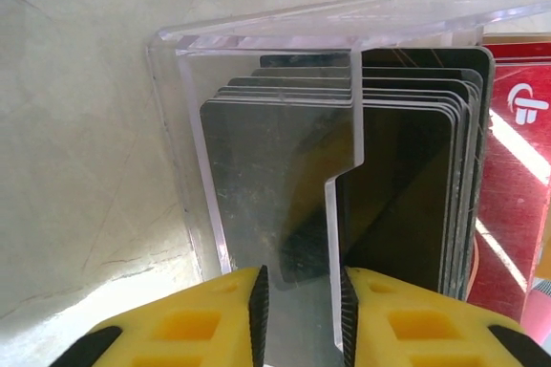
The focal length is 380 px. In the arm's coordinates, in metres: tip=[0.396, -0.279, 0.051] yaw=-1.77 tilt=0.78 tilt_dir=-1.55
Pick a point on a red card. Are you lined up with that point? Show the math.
Red card: at (520, 173)
Spot straight below the gripper: (303, 287)
Offset right in the image ≈ 0.050 m
Offset up in the image ≈ 0.024 m
Image right, in the arm's axes = (cos(yaw), sin(yaw)) = (cos(-1.77), sin(-1.77)) = (-0.198, -0.980)
Image up, in the arm's axes = (-sin(yaw), cos(yaw)) = (0.980, -0.198)
Move = offset right * image right + offset up * image up = 0.050 * (-0.198, -0.980) + 0.024 * (0.980, -0.198) = (0.014, -0.054) m
New position = tip + move = (0.396, -0.279) + (0.014, -0.054) = (0.410, -0.333) m
Distance to move = sqrt(0.014^2 + (-0.054)^2) = 0.056 m
Lined up (within 0.02 m)? 0.056 >= 0.02, so no
